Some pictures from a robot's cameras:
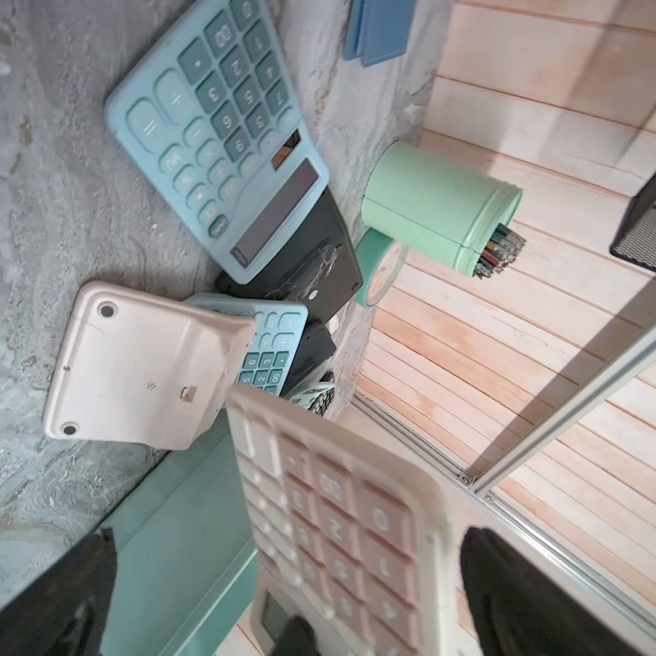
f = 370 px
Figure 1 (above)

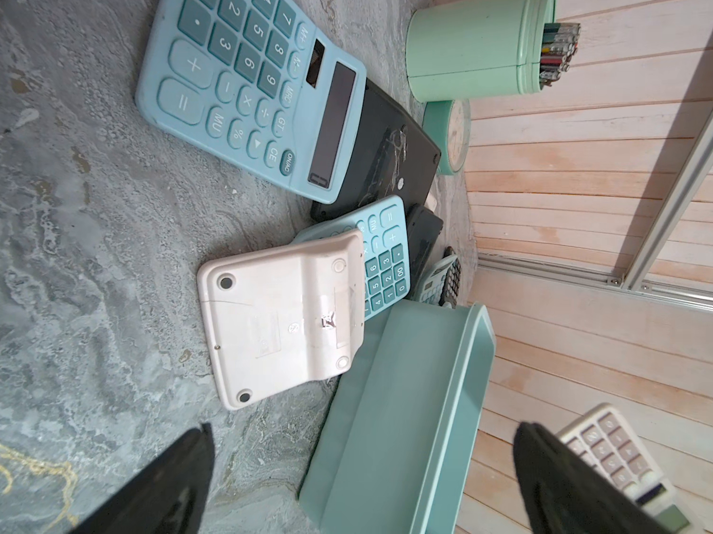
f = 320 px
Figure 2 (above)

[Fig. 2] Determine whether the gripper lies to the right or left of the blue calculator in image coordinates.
right
